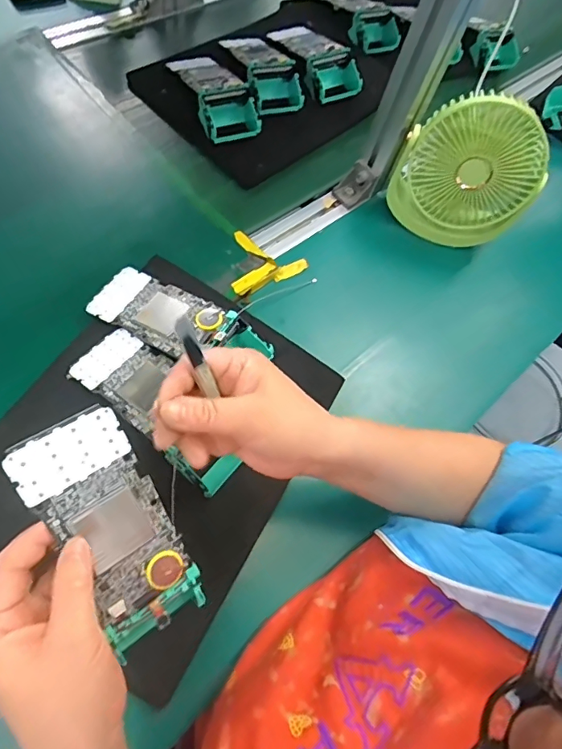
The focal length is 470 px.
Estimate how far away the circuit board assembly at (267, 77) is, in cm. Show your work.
Endpoints: (248, 37), (290, 113)
True span ≈ 12.2 cm
Span in pixels = √((290 - 248)² + (113 - 37)²) = 87 px
Depth = focal length · true span / span in pixels = 470 · 12.2 / 87 = 65.9 cm
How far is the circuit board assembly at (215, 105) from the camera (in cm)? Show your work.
Endpoints: (195, 57), (244, 139)
True span ≈ 12.8 cm
Span in pixels = √((244 - 195)² + (139 - 57)²) = 96 px
Depth = focal length · true span / span in pixels = 470 · 12.8 / 96 = 62.7 cm
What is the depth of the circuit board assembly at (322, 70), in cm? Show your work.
Endpoints: (295, 26), (350, 97)
True span ≈ 13.4 cm
Span in pixels = √((350 - 295)² + (97 - 26)²) = 90 px
Depth = focal length · true span / span in pixels = 470 · 13.4 / 90 = 70.0 cm
